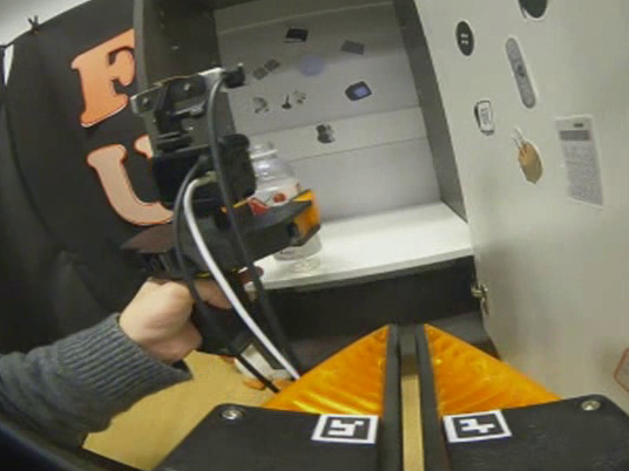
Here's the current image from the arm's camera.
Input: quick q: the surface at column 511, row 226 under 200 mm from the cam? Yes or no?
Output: no
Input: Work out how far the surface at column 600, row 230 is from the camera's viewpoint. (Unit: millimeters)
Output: Somewhere near 168 mm.
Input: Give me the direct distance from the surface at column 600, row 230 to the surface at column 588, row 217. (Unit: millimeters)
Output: Straight line: 13 mm.
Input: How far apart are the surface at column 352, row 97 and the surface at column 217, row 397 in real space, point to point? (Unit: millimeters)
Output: ~830 mm
